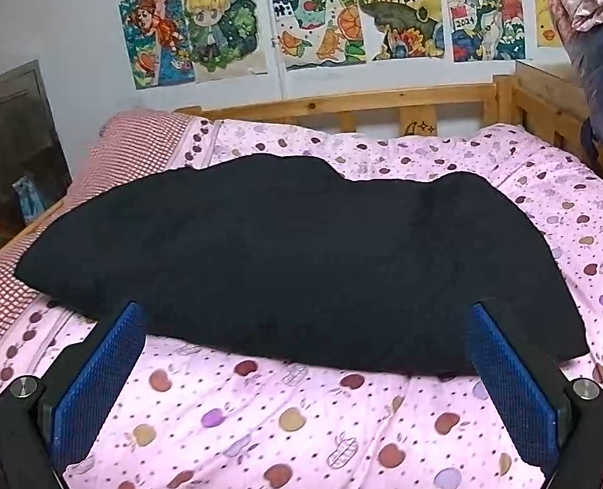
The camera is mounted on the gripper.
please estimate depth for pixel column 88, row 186 25.2 in
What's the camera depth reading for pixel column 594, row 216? 16.6 in
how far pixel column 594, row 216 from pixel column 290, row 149 21.8 in
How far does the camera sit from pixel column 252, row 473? 9.6 in
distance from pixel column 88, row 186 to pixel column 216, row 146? 10.2 in
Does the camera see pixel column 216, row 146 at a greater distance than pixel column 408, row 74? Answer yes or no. no
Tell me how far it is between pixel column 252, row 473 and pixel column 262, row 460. 0.5 in
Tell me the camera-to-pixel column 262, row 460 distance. 9.9 in
